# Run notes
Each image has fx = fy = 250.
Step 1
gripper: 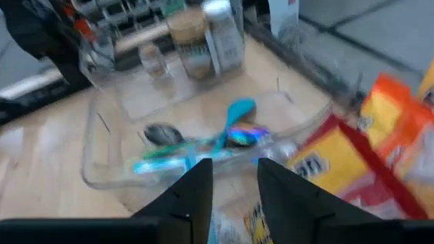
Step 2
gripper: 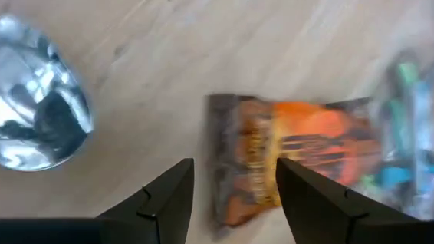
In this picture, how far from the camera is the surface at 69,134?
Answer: The distance between the lens and the surface at 69,134 is 7.9cm.
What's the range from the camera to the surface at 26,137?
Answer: The camera is separated from the surface at 26,137 by 7.1cm.
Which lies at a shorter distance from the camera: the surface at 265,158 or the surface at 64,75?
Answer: Weighing the surface at 265,158 against the surface at 64,75 for camera distance, the nearer is the surface at 64,75.
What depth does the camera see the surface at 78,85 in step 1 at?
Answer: The scene depth at the surface at 78,85 in step 1 is 51.7cm.
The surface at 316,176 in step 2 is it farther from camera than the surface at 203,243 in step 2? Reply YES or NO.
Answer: NO
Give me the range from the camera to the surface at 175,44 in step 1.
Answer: The surface at 175,44 in step 1 sits 37.2cm from the camera.
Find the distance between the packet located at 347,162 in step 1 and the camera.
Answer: The scene depth at the packet located at 347,162 in step 1 is 15.7cm.
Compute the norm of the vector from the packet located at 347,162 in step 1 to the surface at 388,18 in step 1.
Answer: Straight-line distance, the packet located at 347,162 in step 1 to the surface at 388,18 in step 1: 229.9cm.
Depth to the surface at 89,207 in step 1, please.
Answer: The surface at 89,207 in step 1 appears at a camera distance of 30.8cm.
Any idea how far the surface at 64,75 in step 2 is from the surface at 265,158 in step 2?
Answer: The segment joining the surface at 64,75 in step 2 and the surface at 265,158 in step 2 has a length of 9.8cm.
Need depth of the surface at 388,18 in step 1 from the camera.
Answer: As far as I can tell, the surface at 388,18 in step 1 is 192.2cm from the camera.
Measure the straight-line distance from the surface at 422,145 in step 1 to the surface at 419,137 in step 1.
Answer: Straight-line distance, the surface at 422,145 in step 1 to the surface at 419,137 in step 1: 0.6cm.
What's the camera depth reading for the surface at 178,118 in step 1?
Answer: The z-distance from the camera to the surface at 178,118 in step 1 is 38.6cm.
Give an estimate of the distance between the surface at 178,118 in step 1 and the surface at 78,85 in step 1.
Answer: The real-world distance between the surface at 178,118 in step 1 and the surface at 78,85 in step 1 is approximately 27.8cm.
